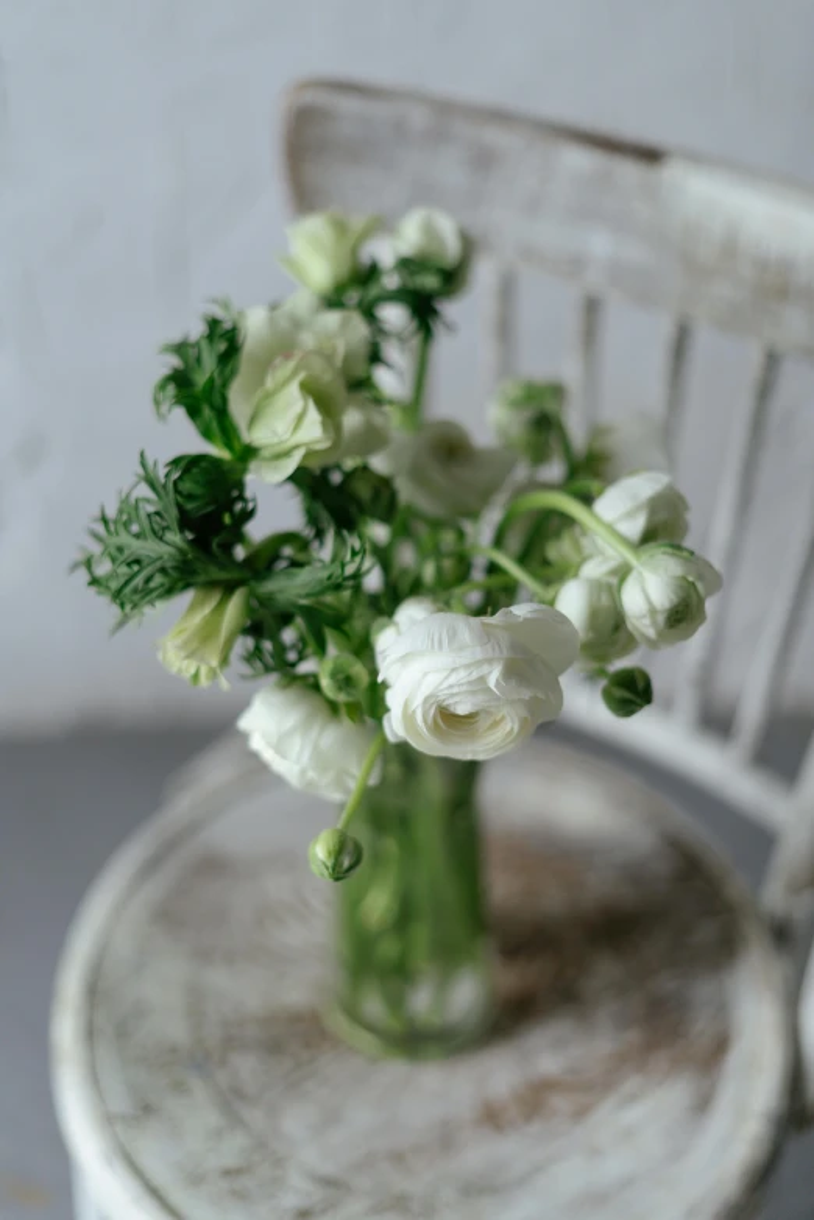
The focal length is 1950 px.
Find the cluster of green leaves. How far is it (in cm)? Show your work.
Pixel: (211, 550)
Edges: (99, 519), (354, 588)
Span in pixels = sqrt((354 - 99)^2 + (588 - 519)^2) = 264 px
Physical span ≈ 10.5 cm
Depth = focal length * physical span / span in pixels = 1950 * 10.5 / 264 = 77.6 cm
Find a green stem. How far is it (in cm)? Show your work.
Pixel: (577, 516)
Edges: (518, 496), (638, 553)
Span in pixels = sqrt((638 - 518)^2 + (553 - 496)^2) = 133 px
Physical span ≈ 5.4 cm
Depth = focal length * physical span / span in pixels = 1950 * 5.4 / 133 = 79.2 cm
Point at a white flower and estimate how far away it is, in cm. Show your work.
Pixel: (474, 678)
Edges: (387, 701), (577, 650)
Span in pixels = sqrt((577 - 387)^2 + (701 - 650)^2) = 197 px
Physical span ≈ 7.3 cm
Depth = focal length * physical span / span in pixels = 1950 * 7.3 / 197 = 72.3 cm
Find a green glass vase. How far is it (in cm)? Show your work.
Pixel: (415, 916)
Edges: (406, 1057), (424, 754)
Span in pixels = sqrt((424 - 406)^2 + (1057 - 754)^2) = 304 px
Physical span ≈ 15.6 cm
Depth = focal length * physical span / span in pixels = 1950 * 15.6 / 304 = 100.1 cm
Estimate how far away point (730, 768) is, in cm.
117.4
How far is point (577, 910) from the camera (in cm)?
115.6
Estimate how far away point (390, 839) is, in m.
0.971
